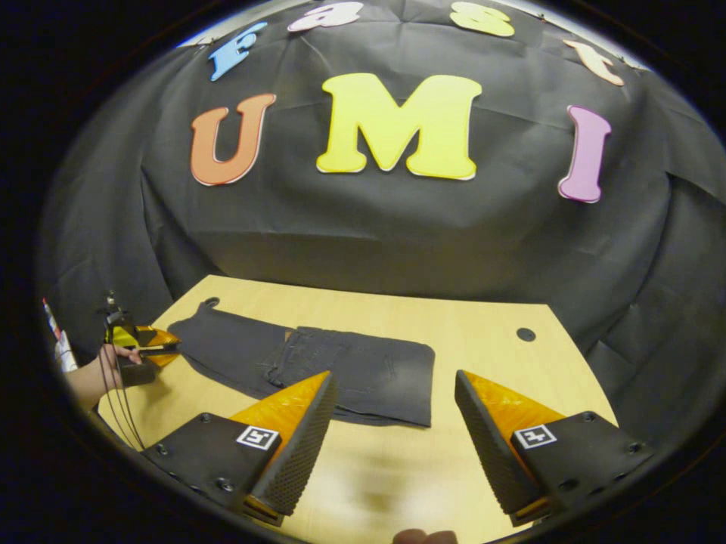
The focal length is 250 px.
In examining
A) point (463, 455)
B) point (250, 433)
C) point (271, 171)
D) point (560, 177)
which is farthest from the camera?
point (271, 171)

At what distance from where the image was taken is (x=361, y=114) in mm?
413

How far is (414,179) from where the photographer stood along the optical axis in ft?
1.51

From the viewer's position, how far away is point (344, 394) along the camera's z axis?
32.0 cm

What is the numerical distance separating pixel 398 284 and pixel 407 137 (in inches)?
15.62

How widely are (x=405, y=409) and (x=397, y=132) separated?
0.56m

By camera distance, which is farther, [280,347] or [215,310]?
[215,310]

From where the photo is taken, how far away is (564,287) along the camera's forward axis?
20.42 inches

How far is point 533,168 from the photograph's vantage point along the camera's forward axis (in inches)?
14.90

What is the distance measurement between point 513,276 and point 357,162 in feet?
1.62

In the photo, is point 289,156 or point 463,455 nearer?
point 463,455

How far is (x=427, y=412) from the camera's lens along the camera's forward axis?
0.29m

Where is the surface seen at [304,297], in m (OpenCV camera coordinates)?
(-0.160, 0.076, 0.640)

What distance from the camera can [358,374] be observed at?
1.158 ft

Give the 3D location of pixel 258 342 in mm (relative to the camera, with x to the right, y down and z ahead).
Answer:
(-220, 161, 450)

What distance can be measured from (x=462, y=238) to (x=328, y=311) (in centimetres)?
37.0

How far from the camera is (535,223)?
0.44 meters

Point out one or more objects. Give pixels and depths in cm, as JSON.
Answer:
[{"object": "waist portion", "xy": [364, 370], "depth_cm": 36.1}, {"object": "jeans", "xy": [311, 366], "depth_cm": 37.2}]
